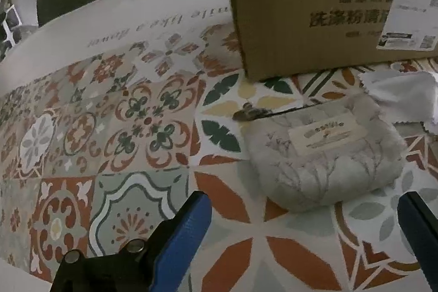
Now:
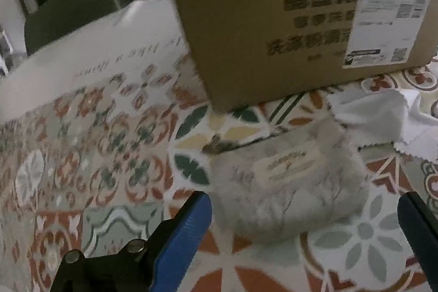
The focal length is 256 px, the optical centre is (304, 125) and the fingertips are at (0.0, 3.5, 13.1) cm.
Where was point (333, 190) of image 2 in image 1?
[374, 158]
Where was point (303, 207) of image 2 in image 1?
[347, 172]
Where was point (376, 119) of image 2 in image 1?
[408, 98]
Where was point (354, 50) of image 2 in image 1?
[389, 32]
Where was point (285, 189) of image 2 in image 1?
[326, 156]
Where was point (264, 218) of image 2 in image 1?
[308, 182]
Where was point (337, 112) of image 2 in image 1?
[370, 88]
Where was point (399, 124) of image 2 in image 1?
[430, 104]
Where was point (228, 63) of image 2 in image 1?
[270, 30]
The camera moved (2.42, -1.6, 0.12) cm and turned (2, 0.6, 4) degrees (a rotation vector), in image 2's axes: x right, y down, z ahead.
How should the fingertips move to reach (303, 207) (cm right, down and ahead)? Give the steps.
Same point in image 1: (347, 172)
Lens distortion: small
With the camera's turn undone = (347, 172) rotated by (-2, -0.6, -4) degrees = (348, 178)
Shift in x = 348 - 303 = 45 px
Pixels from centre = 348 - 304 = 44 px
Depth = (focal length * move right - pixels from centre * move ahead) / shift = (256 * 2.42 - 44 * 0.12) / 45 = (619.52 - 5.28) / 45 = 614.24 / 45 = 13.6 cm
Right of the camera: about -0.1 cm
Down from the camera: about 4.6 cm
Offset = (right, down, depth) - fingertips = (-0.1, 4.6, 13.6) - (0.0, 3.5, 13.1) = (-0.1, 1.1, 0.5) cm
Between the fingers? maybe
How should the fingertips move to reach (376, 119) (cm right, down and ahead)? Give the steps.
Same point in image 1: (408, 98)
Lens distortion: too large to triangulate
Depth: about 19.7 cm
Right of the camera: about 5.7 cm
Down from the camera: about -0.4 cm
Offset = (right, down, depth) - fingertips = (5.7, -0.4, 19.7) - (0.0, 3.5, 13.1) = (5.7, -3.9, 6.6) cm
Between the fingers? no
